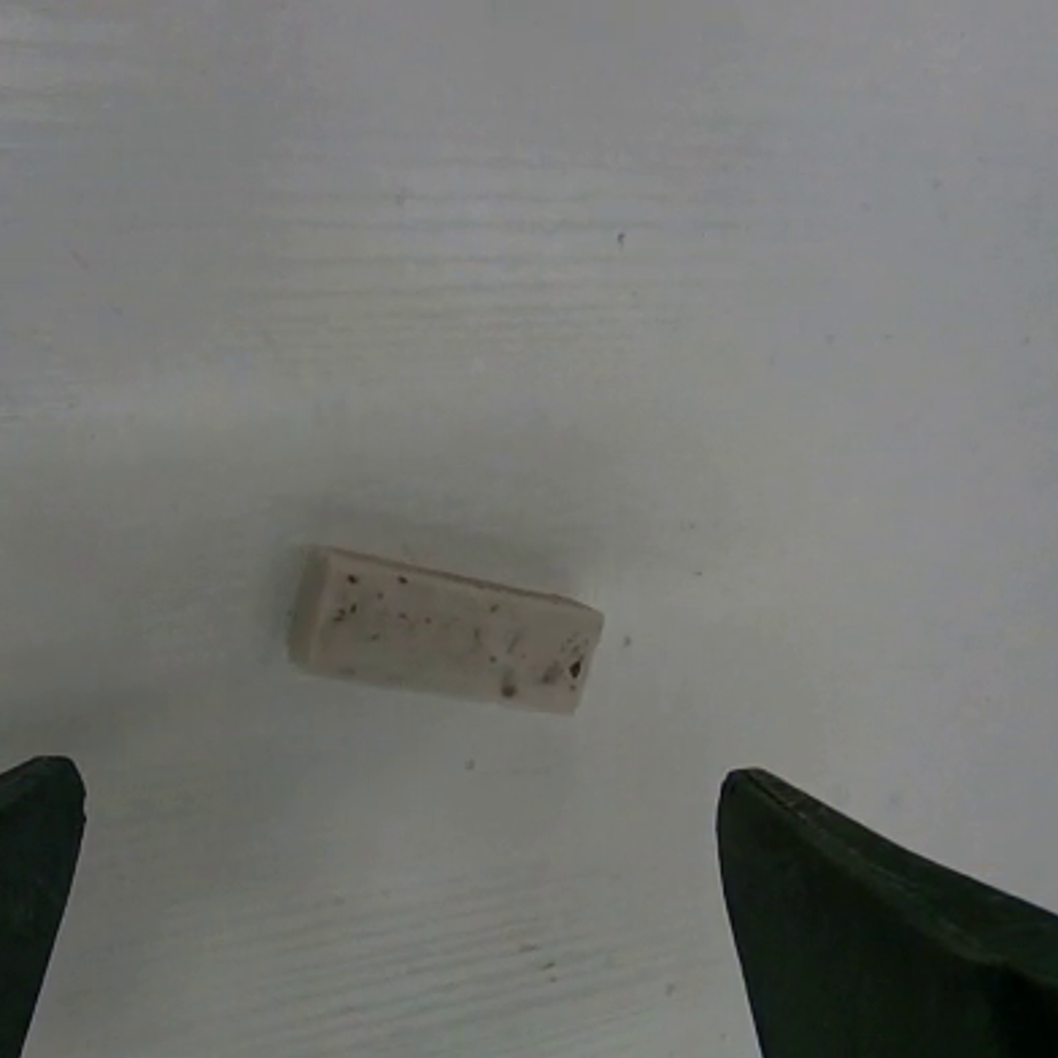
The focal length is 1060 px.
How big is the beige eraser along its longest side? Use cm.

5.5 cm

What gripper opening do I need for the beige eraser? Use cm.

2.1 cm

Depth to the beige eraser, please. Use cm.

18.0 cm

